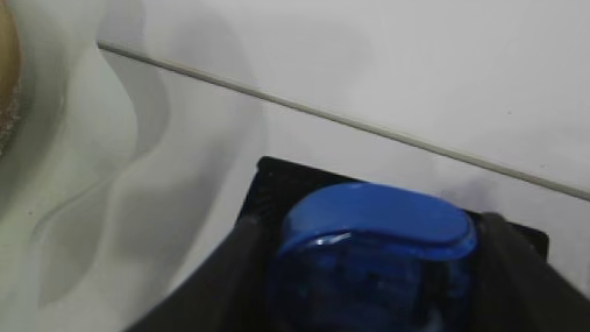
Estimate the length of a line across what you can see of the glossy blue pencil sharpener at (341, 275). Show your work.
Actual size ≈ 3.7 cm
Opposite edges: (270, 260), (467, 302)
Apparent size = √((467 - 270)² + (302 - 260)²) = 201 px
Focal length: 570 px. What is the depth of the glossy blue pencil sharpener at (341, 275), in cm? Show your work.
Depth = focal length × actual size / apparent size = 570 × 3.7 / 201 = 10.5 cm
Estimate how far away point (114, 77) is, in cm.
21.1
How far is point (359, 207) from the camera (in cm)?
10.8
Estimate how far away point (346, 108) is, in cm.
27.3
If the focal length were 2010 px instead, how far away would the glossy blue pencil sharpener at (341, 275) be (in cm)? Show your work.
Depth = focal length × actual size / apparent size = 2010 × 3.7 / 201 = 37.0 cm
